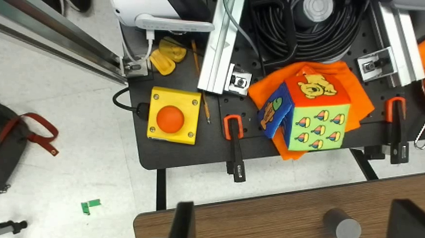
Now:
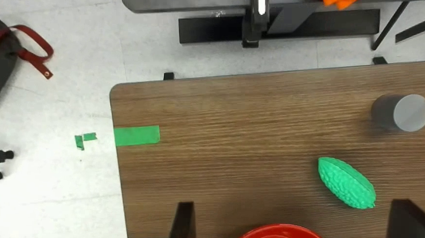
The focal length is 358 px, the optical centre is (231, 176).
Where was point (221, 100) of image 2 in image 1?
[214, 221]
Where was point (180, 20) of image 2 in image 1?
hidden
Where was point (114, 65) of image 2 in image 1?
[113, 140]
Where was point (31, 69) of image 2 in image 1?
[39, 148]
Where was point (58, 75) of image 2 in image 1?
[63, 152]
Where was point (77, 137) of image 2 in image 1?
[83, 204]
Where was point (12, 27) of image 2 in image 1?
[22, 115]
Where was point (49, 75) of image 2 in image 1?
[55, 152]
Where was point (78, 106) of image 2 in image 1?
[82, 178]
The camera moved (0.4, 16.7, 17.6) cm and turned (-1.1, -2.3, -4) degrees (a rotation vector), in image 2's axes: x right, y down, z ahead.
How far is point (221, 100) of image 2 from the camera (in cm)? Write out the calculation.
Same point in image 1: (214, 221)
Lens distortion: small
Corrected for the turn = (214, 221) rotated by (1.1, 2.3, 4) degrees = (226, 213)
Parallax in y = 213 - 100 = 113 px
Pixels from centre = 213 - 176 = 37 px
Depth = (focal length · move down - pixels from centre · move ahead) / parallax = (358 · 16.7 - 37 · 17.6) / 113 = (5978.6 - 651.2) / 113 = 5327.4 / 113 = 47.1 cm
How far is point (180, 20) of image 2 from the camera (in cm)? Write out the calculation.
Same point in image 1: hidden, so can't triangulate
Depth by eye ≈ 106.0 cm
